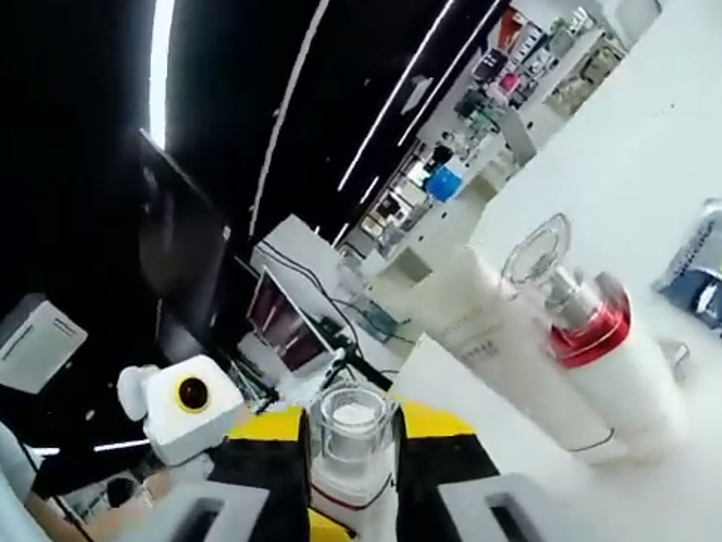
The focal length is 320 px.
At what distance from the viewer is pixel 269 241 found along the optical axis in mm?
4584

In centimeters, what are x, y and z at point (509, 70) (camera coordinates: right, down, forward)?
(220.9, -294.3, 358.0)

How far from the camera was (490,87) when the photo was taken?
3.883 meters

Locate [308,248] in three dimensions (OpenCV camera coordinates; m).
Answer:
(-0.775, -0.328, 4.560)

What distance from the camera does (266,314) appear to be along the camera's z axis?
0.779 metres

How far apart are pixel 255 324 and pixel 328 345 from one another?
1.227 feet

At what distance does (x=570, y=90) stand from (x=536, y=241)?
14.336ft

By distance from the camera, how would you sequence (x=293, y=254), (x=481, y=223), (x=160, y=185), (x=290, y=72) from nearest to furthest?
(x=160, y=185), (x=481, y=223), (x=290, y=72), (x=293, y=254)

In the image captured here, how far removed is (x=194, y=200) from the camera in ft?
1.680

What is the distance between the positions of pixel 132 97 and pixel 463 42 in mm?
5329

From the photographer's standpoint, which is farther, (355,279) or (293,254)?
(293,254)

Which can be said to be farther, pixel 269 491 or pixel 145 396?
pixel 145 396

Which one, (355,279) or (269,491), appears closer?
(269,491)

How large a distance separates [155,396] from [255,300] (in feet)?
2.127

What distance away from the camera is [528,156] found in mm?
1708

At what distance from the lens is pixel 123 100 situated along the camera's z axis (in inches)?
51.66

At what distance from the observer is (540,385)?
12.8cm

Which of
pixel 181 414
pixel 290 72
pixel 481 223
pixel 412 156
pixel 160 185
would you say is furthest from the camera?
pixel 412 156

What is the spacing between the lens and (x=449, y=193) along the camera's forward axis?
2.718 meters

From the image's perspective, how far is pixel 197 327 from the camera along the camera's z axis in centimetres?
84.7

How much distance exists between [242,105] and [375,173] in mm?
3452

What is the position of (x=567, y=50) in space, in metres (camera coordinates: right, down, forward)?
(2.569, -2.710, 2.515)

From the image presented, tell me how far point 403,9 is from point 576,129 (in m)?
3.500
